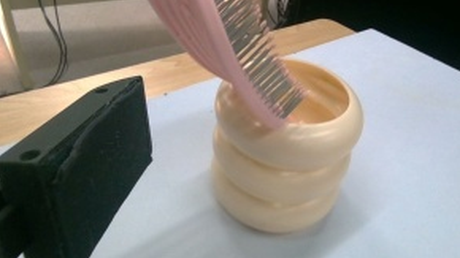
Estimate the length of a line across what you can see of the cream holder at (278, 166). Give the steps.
Real span ≈ 9.4 cm
Edges: (212, 142), (350, 149)
Apparent span = sqrt((350 - 212)^2 + (149 - 142)^2) = 138 px
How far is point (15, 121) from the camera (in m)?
0.327
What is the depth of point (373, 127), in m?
0.377
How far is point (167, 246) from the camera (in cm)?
23.3
